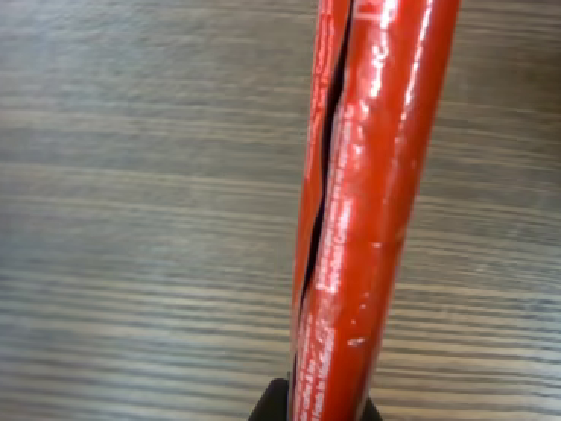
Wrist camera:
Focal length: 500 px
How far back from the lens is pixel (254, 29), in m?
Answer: 0.163 m.
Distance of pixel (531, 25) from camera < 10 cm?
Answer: No.
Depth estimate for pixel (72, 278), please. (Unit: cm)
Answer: 21.2 cm.
